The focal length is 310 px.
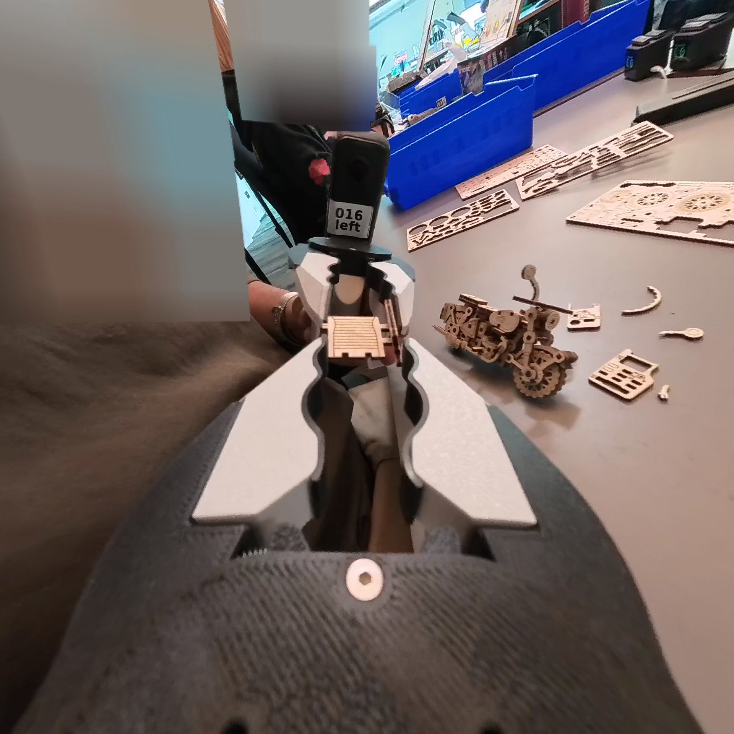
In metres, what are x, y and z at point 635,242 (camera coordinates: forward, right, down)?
(0.295, 0.257, -0.119)

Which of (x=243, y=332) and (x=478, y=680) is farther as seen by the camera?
(x=243, y=332)

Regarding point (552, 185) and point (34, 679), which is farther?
point (552, 185)

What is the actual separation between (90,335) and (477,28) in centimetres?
620.0

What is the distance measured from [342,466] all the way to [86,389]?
18.1 cm

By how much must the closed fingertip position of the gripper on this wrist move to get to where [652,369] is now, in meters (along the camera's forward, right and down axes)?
(0.049, 0.186, 0.016)

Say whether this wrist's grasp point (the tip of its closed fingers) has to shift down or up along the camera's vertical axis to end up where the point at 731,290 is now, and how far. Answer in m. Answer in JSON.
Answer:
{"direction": "up", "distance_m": 0.040}

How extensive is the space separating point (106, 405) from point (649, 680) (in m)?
0.247

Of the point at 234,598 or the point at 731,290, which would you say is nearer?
the point at 234,598

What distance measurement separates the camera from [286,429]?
0.083 metres

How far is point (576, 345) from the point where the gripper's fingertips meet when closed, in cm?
18.8

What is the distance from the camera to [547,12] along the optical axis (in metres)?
2.833

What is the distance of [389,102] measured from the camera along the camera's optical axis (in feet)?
6.329

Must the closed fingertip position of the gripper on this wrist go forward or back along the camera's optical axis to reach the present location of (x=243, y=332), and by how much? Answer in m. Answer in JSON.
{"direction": "forward", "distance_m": 0.158}

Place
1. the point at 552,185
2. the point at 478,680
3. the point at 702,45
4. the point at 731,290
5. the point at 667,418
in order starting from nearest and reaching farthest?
the point at 478,680
the point at 667,418
the point at 731,290
the point at 552,185
the point at 702,45

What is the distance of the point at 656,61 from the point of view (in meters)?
0.566

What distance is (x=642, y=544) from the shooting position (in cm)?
14.9

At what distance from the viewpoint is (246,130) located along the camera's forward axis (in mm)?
1013

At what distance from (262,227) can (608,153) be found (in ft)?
17.519

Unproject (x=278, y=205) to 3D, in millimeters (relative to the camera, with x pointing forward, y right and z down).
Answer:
(1157, -331, -608)

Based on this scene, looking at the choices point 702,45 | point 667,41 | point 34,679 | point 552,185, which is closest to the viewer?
point 34,679

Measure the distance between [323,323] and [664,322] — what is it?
248mm

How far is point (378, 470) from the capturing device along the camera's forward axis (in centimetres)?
30.8

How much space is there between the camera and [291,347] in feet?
1.189

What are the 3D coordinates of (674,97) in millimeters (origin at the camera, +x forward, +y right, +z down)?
(426, 424, -373)

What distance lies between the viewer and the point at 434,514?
0.071 meters

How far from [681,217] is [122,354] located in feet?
1.610
